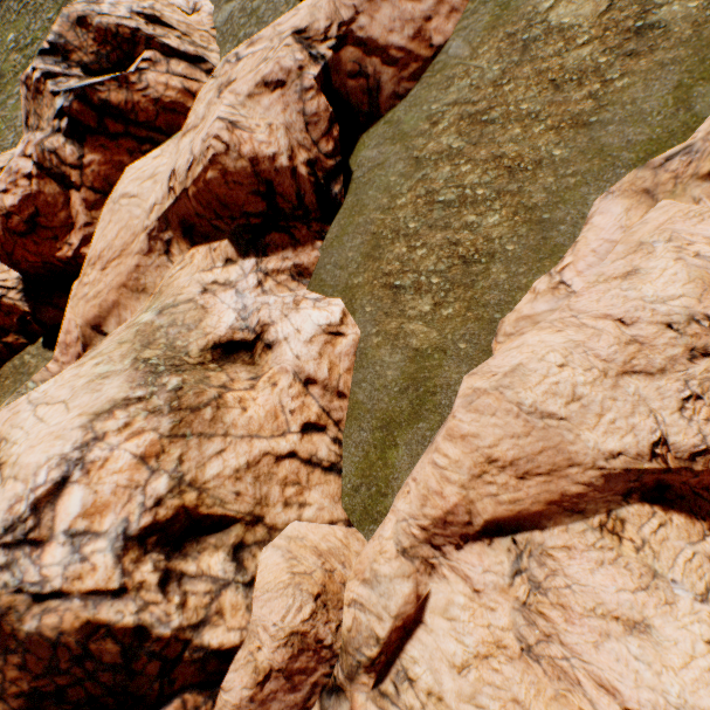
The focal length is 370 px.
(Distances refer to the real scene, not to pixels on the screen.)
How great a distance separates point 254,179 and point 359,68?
5869mm

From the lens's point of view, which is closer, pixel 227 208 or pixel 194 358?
pixel 194 358

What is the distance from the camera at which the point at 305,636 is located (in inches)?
293

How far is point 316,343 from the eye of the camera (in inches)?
448

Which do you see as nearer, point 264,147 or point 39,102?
point 264,147

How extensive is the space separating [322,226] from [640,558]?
12.0m

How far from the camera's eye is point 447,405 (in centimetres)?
993

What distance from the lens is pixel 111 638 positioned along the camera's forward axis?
6.98 meters

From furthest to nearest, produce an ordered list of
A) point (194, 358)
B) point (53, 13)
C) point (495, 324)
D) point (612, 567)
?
point (53, 13)
point (194, 358)
point (495, 324)
point (612, 567)

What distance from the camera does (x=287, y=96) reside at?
41.4 feet

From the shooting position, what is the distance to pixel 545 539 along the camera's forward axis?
6.85 meters

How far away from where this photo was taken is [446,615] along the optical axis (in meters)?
7.27

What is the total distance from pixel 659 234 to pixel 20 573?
13822 mm

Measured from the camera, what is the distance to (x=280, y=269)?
12.7m

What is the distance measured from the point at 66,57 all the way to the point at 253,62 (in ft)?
41.4

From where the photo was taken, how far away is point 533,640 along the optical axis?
6.25 m

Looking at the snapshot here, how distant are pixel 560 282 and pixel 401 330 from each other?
4179 millimetres

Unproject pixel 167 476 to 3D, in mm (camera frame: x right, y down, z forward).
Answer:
(-4184, 2721, 8253)

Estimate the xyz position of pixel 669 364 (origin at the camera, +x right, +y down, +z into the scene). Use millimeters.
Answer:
(5190, 160, 6278)

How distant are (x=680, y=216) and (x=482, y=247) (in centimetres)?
428

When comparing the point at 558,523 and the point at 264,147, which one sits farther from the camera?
the point at 264,147

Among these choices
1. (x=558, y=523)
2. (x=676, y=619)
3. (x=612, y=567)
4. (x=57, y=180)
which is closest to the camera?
(x=676, y=619)

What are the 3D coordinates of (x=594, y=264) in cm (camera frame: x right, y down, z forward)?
(538, -202, 853)
